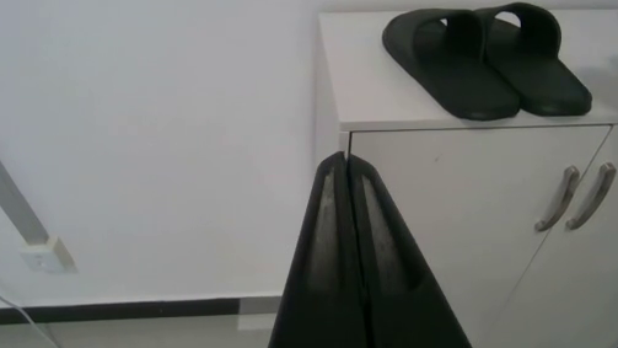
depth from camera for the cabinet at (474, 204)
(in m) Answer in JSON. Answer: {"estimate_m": 0.365}
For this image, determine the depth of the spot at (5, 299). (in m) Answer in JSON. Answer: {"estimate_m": 0.784}
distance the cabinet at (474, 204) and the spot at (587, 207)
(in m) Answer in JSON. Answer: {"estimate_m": 0.110}
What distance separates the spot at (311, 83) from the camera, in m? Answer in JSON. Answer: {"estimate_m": 0.545}
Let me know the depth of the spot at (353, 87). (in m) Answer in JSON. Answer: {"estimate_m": 0.334}
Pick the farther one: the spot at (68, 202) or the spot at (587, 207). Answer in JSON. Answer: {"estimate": "spot at (68, 202)"}
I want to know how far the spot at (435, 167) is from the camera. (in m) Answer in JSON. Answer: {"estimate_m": 0.330}
